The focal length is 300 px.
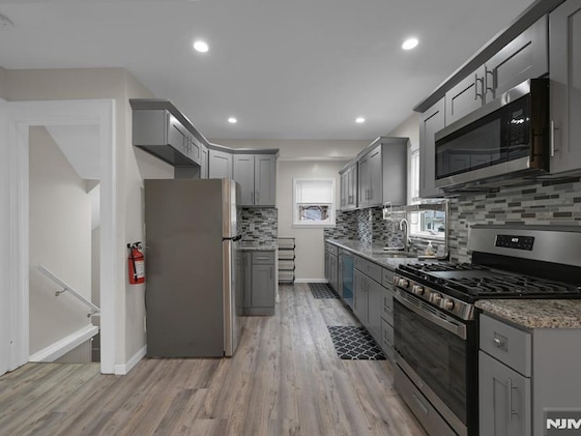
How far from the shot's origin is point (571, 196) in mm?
1715

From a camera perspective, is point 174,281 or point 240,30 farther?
point 174,281

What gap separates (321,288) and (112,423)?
171 inches

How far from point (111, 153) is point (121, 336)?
1.63 meters

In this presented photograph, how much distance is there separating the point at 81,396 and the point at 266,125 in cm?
377

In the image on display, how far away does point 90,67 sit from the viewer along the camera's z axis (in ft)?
8.61

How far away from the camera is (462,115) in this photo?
87.4 inches

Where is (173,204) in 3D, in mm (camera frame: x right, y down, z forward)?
(-1183, -136, 2948)

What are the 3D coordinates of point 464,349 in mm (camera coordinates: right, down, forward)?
(849, 645, 1499)

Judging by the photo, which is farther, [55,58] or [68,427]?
[55,58]

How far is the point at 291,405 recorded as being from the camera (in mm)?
2180

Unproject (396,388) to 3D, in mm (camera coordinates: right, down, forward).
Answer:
(821, 1337, 2368)

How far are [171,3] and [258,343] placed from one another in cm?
312

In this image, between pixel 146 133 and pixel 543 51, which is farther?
pixel 146 133

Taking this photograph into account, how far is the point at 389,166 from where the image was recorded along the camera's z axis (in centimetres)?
413

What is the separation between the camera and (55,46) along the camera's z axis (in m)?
2.28

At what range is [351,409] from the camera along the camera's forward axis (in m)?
2.15

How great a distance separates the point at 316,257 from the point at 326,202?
1211 mm

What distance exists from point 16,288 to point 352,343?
131 inches

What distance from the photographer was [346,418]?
205cm

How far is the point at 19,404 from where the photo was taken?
2.13 metres

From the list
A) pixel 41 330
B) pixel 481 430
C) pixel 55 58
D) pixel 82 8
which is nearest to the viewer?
pixel 481 430

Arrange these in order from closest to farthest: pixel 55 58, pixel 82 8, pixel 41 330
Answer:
pixel 82 8 < pixel 55 58 < pixel 41 330
